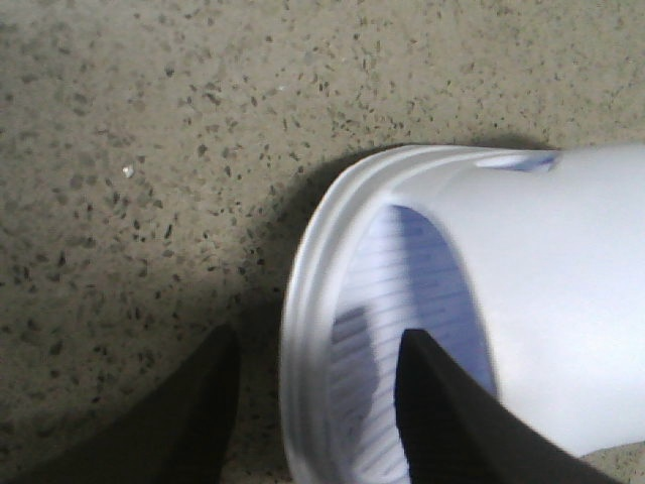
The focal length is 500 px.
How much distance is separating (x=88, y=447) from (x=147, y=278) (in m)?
0.06

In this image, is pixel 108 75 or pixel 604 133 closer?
pixel 108 75

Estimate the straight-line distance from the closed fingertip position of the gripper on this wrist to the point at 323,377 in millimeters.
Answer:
9

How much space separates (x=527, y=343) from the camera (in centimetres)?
12.3

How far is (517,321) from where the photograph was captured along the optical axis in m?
0.12

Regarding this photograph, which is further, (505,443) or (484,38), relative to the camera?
(484,38)

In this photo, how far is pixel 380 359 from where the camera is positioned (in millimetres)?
127

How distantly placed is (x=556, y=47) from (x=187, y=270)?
185 mm

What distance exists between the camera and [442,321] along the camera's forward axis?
0.13 m

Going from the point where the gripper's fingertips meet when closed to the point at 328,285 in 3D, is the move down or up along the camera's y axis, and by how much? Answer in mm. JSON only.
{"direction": "up", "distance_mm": 18}

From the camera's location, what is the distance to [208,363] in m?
0.09

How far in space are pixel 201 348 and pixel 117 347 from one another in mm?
30

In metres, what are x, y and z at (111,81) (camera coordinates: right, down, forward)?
(-0.051, -0.034, 0.120)

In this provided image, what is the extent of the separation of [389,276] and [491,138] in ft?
0.29

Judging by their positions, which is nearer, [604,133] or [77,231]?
[77,231]

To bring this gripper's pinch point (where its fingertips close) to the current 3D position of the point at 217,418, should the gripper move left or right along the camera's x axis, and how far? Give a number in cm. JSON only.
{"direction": "left", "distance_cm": 1.9}

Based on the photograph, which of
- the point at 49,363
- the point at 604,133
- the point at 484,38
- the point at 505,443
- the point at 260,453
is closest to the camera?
the point at 505,443

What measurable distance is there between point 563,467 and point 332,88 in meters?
0.12

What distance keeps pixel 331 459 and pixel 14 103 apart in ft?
0.34

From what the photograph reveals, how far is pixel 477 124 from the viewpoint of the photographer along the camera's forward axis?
187 millimetres

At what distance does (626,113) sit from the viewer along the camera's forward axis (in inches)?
9.57

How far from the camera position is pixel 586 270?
0.13 meters

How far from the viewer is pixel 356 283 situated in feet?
0.41

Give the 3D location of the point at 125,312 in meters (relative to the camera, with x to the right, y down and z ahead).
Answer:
(-0.046, 0.021, 0.117)

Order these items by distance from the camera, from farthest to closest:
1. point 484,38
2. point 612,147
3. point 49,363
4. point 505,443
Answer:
point 484,38 → point 612,147 → point 49,363 → point 505,443

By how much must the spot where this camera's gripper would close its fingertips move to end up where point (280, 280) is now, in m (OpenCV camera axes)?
(-0.012, -0.017, 0.023)

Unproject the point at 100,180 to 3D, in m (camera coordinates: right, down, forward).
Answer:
(-0.052, -0.010, 0.117)
